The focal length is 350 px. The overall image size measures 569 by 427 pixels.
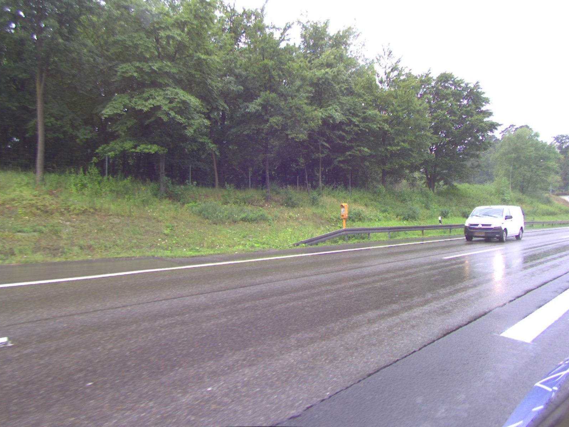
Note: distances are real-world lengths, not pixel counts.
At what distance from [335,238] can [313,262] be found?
7666mm

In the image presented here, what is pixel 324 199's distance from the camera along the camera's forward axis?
82.4 ft

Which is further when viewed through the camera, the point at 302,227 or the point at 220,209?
the point at 302,227

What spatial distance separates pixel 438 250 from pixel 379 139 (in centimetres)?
1979

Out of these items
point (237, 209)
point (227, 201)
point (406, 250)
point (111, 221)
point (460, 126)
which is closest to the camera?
point (111, 221)

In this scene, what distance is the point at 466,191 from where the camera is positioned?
150 ft

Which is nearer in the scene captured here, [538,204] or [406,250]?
[406,250]

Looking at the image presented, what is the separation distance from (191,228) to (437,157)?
106ft

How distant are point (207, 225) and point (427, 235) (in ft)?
49.0

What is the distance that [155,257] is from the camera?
11.6 m

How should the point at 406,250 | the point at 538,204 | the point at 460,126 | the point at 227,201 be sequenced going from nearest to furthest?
the point at 406,250 < the point at 227,201 < the point at 460,126 < the point at 538,204

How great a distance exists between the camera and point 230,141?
73.7ft

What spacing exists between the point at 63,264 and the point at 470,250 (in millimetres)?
14053

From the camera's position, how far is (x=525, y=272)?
9106 millimetres

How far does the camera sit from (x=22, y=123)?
18.3 m

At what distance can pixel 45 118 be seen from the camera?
51.8ft

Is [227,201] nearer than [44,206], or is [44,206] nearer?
[44,206]

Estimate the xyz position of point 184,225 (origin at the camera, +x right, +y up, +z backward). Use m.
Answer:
(-4.32, -0.49, -14.95)

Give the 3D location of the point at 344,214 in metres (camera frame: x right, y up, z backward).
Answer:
(3.47, -0.05, -20.81)

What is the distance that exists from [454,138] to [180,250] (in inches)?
1440

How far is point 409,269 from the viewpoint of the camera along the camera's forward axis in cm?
935

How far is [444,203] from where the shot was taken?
37522 mm

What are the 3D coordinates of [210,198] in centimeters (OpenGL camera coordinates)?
(-405, 77, -1915)
